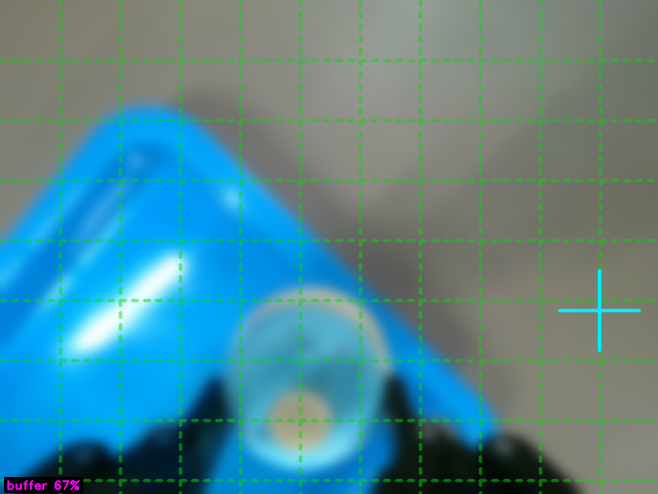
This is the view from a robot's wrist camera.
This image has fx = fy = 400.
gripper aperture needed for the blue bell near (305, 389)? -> Close to 5.6 cm.
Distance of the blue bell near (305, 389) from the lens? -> About 12.7 cm.
